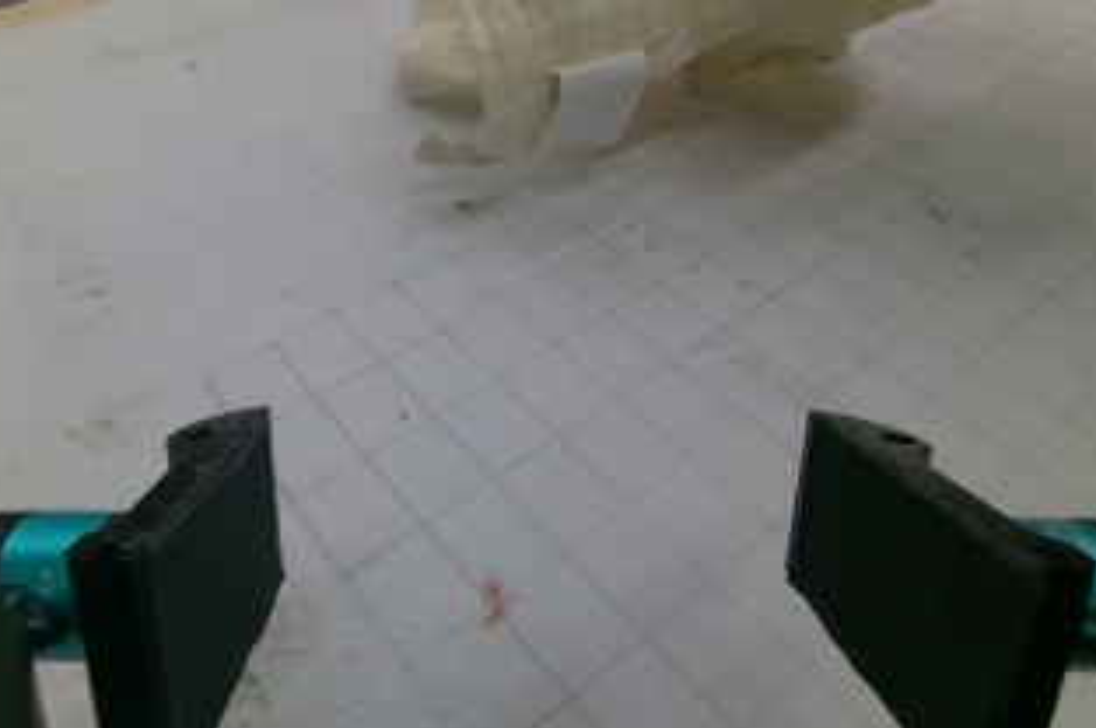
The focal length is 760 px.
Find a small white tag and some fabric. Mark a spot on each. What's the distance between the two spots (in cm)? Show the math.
Small white tag: pixel (600, 85), depth ≈ 23.7 cm
Fabric: pixel (484, 50), depth ≈ 23.3 cm
Offset across the image ≈ 3.7 cm
Depth offset = 23.7 - 23.3 = 0.4 cm
Distance = √(offset across the image² + depth offset²) = √(3.7² + 0.4²) = 3.7 cm
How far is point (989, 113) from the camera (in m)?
0.271
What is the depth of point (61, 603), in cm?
7.6
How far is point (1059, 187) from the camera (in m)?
0.240
